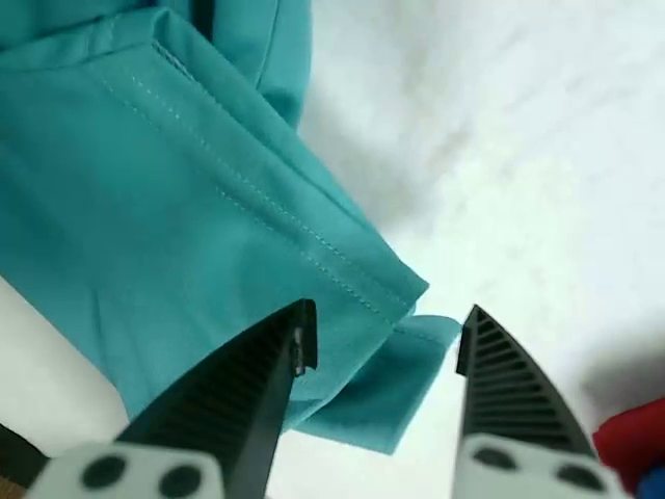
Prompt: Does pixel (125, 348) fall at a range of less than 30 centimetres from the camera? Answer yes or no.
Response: yes

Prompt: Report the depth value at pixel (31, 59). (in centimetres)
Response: approx. 14.5 centimetres

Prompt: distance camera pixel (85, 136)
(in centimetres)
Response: approx. 15.4 centimetres

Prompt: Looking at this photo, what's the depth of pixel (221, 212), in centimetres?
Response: approx. 15.8 centimetres

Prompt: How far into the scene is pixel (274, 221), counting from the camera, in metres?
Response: approx. 0.155 metres

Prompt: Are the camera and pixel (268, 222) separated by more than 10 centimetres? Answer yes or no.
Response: yes

